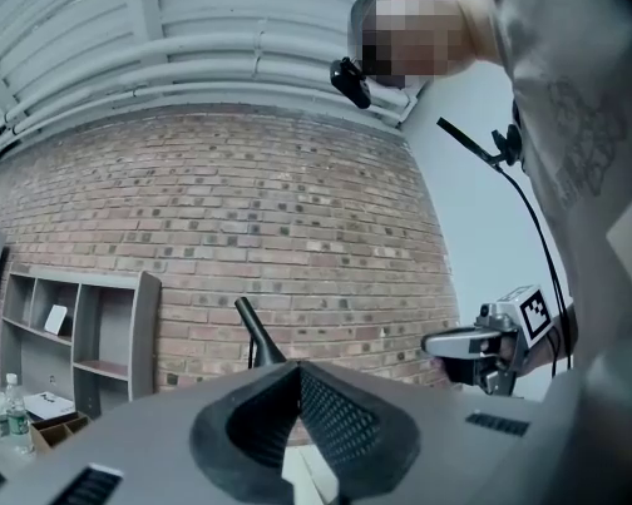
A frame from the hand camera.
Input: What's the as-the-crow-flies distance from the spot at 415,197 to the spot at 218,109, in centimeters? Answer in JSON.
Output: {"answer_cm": 132.6}
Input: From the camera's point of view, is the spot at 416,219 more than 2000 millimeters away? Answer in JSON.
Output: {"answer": false}
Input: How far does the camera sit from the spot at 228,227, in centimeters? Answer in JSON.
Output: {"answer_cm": 68.9}
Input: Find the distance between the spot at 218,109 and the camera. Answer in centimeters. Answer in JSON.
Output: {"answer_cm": 95.3}
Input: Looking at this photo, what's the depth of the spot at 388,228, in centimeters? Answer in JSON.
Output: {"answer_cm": 91.1}
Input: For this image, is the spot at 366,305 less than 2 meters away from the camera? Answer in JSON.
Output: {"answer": true}
